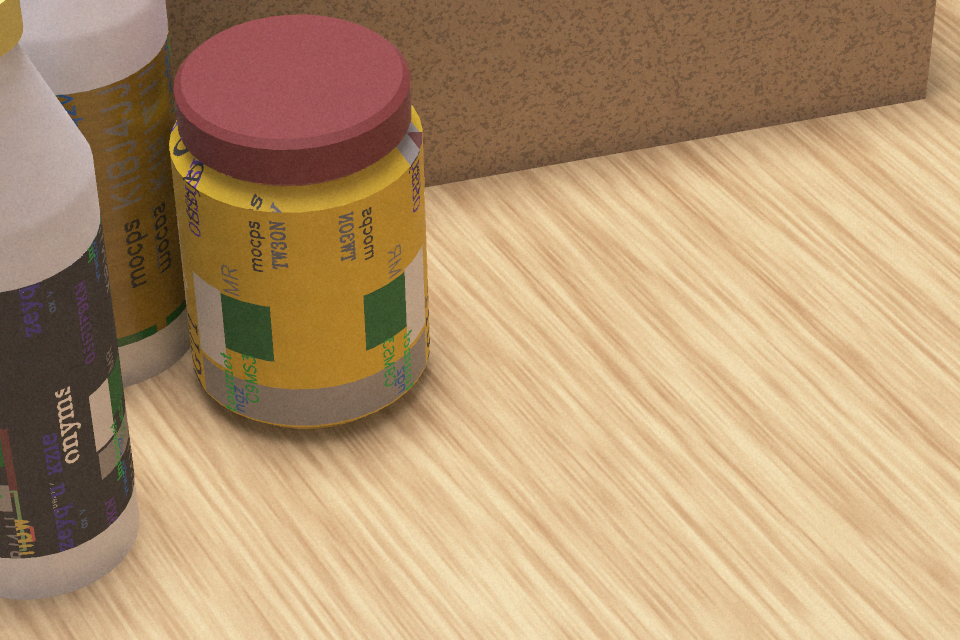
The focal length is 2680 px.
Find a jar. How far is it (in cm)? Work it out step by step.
Location: (301, 220)
Edge pixels: (291, 15), (307, 428)
Size in the image = √((307 - 291)² + (428 - 15)²) = 413 px
Real size ≈ 11.3 cm
Depth = focal length × real size / size in the image = 2680 × 11.3 / 413 = 73.3 cm
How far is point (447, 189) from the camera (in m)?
0.83
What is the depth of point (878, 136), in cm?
85.4
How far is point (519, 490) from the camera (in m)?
0.73
